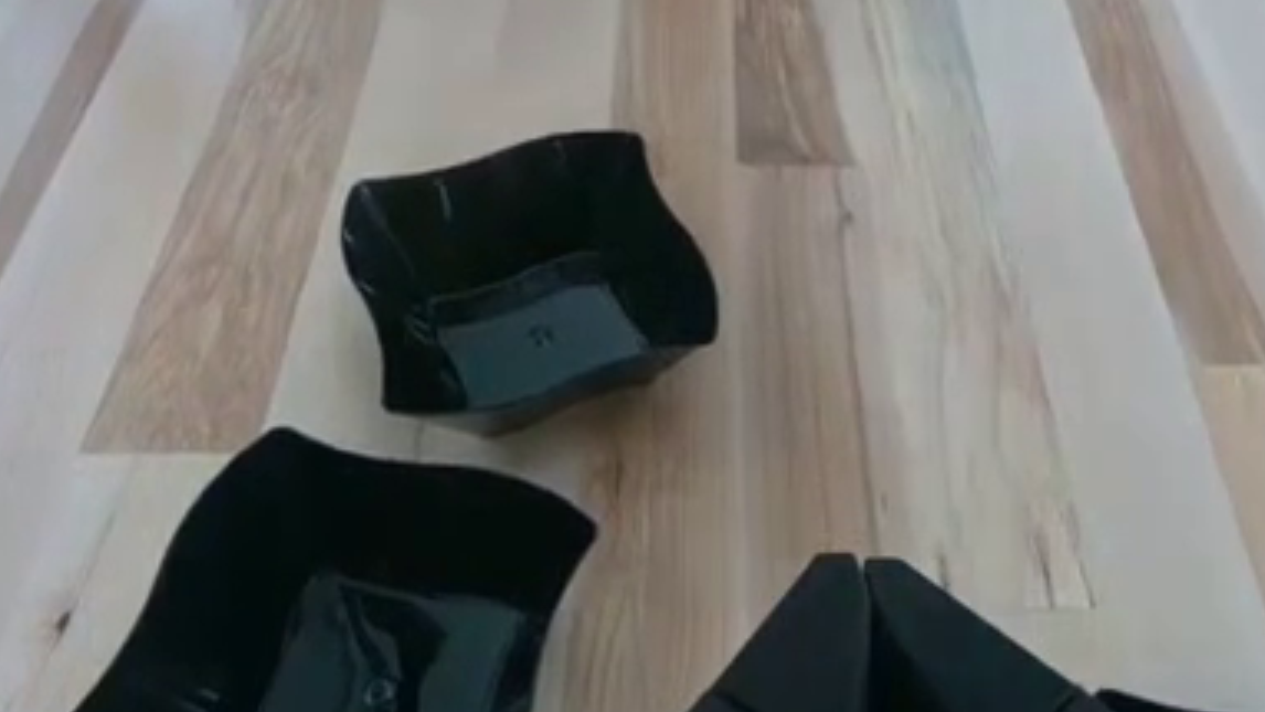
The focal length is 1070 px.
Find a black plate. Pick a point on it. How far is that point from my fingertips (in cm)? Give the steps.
Where the fingertips would meet: at (860, 600), depth ≈ 10.9 cm
Black plate: at (528, 263), depth ≈ 32.6 cm
Forward = object depth - fingertip depth = 32.6 - 10.9 = 21.7 cm
Right of the fingertips ≈ -8.0 cm
Down from the fingertips ≈ -6.5 cm
Total distance = √(forward² + right² + down²) = √(21.7² + (-8.0)² + (-6.5)²) = 24.0 cm
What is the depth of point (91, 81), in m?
0.373
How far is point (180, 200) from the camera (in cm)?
34.1
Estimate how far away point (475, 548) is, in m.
0.256
